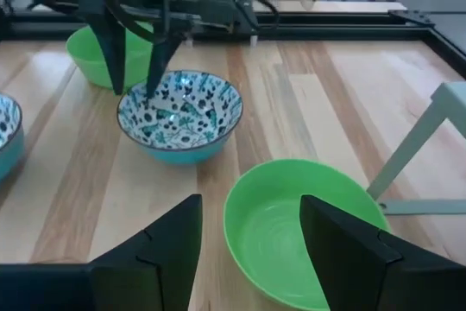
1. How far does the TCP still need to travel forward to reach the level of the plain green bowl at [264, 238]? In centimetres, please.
10.3 centimetres.
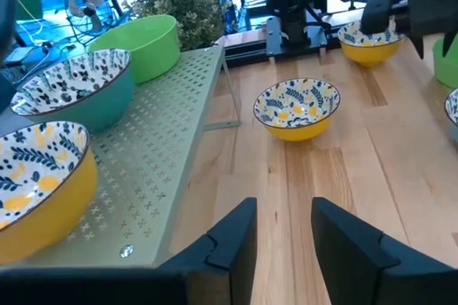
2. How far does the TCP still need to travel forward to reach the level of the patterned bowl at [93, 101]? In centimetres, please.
16.3 centimetres.
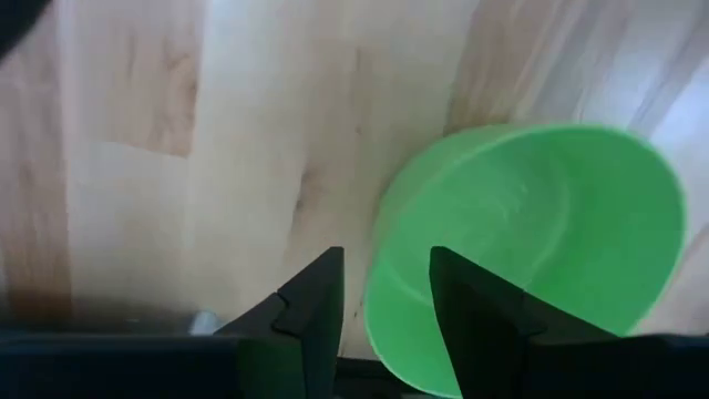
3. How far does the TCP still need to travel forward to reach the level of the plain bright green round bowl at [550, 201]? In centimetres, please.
5.5 centimetres.
